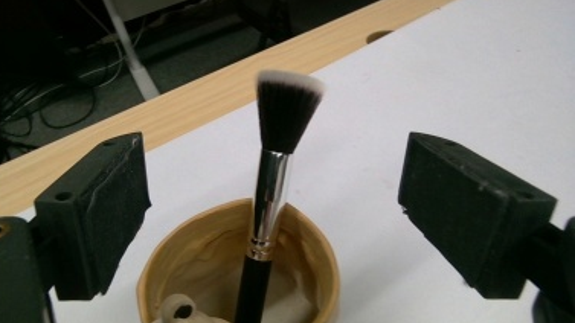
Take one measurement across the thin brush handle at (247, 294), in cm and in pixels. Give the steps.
True size ≈ 1.1 cm
Edges: (238, 293), (265, 298)
Apparent size = √((265 - 238)² + (298 - 293)²) = 27 px
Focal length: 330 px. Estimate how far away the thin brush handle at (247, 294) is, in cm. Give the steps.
Distance from the camera = focal length · true size / apparent size = 330 · 1.1 / 27 = 13.4 cm
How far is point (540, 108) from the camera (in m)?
0.260
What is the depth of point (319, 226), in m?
0.213
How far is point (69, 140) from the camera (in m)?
0.321
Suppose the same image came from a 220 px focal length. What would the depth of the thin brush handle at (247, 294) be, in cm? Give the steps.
Distance from the camera = focal length · true size / apparent size = 220 · 1.1 / 27 = 9.0 cm
